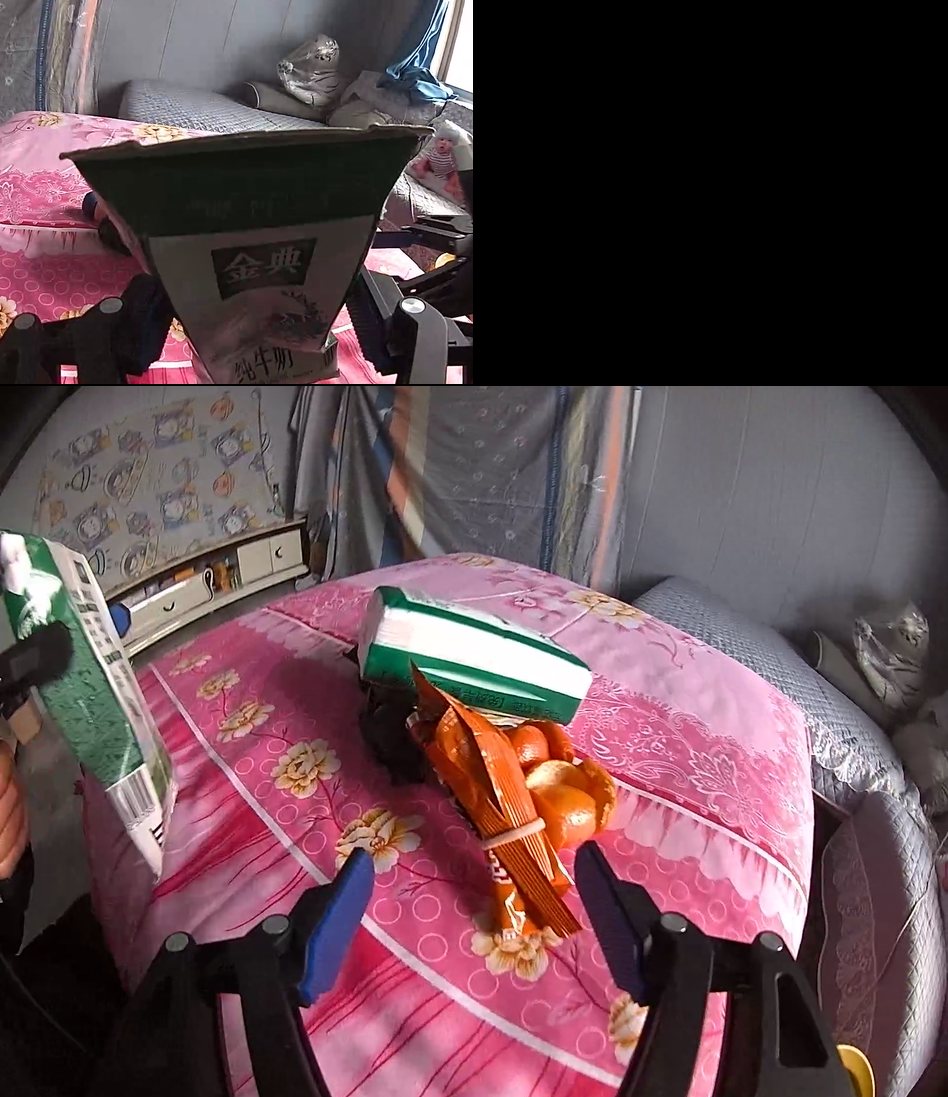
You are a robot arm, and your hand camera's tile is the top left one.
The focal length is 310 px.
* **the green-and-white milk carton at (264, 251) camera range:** 7.7 cm
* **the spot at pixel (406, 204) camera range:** 102.2 cm
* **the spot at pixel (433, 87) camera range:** 163.0 cm
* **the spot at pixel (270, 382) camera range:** 11.6 cm
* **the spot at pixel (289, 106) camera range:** 195.7 cm
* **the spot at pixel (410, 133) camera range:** 6.6 cm
